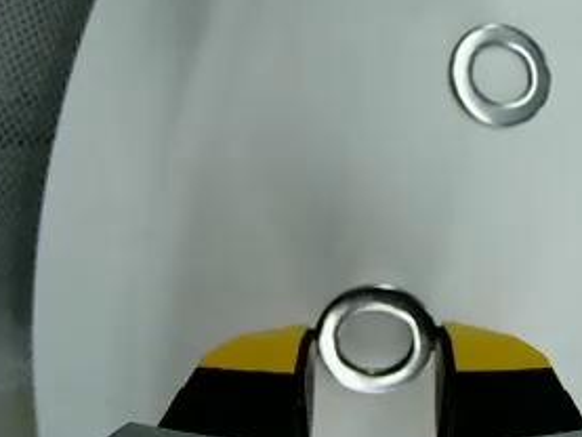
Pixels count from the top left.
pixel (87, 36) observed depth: 16cm.
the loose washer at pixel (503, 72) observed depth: 13cm.
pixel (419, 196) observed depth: 14cm.
